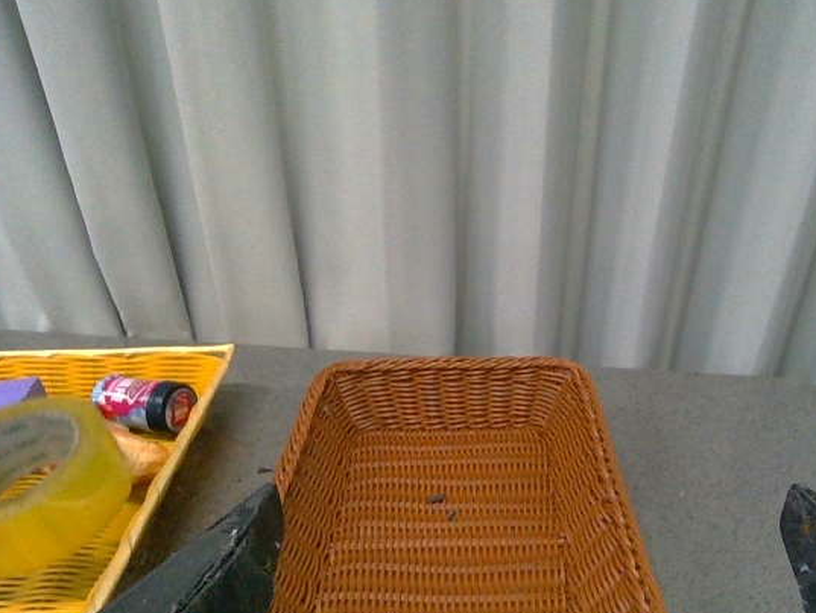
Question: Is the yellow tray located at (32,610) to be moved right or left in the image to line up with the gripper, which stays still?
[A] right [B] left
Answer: A

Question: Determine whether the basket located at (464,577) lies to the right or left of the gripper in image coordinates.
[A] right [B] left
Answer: B

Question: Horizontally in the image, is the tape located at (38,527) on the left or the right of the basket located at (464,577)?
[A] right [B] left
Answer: B

